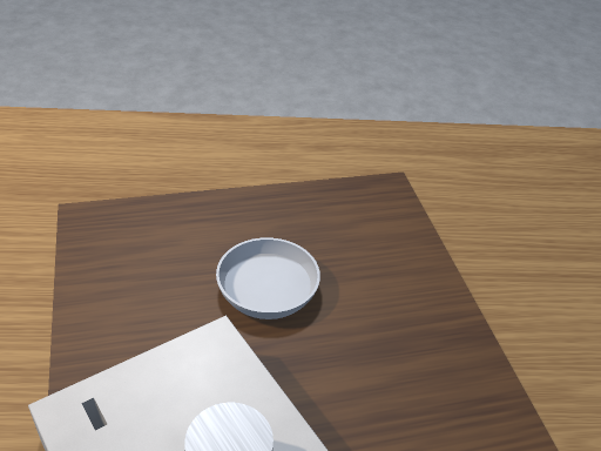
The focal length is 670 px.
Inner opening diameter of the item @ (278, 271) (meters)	0.082 m
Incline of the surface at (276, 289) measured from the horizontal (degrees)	0°
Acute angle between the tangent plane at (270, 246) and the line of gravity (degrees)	21°
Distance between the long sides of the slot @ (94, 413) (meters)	0.008 m
